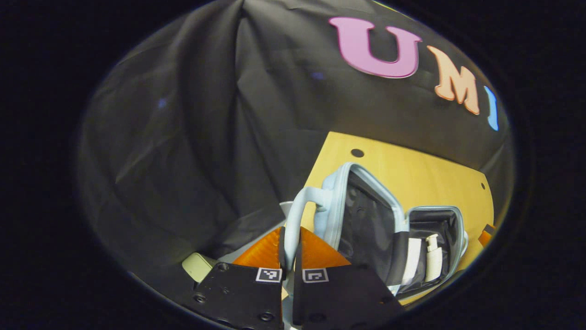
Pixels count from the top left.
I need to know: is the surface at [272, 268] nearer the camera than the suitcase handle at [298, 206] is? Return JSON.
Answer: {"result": true}
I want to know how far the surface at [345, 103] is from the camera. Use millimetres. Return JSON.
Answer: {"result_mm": 529}
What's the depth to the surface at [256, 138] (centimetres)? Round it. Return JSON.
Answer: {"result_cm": 71}
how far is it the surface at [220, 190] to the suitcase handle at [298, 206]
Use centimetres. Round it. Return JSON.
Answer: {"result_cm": 60}
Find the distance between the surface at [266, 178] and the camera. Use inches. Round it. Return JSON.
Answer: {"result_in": 32}
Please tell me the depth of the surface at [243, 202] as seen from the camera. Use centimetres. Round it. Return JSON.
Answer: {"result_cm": 77}
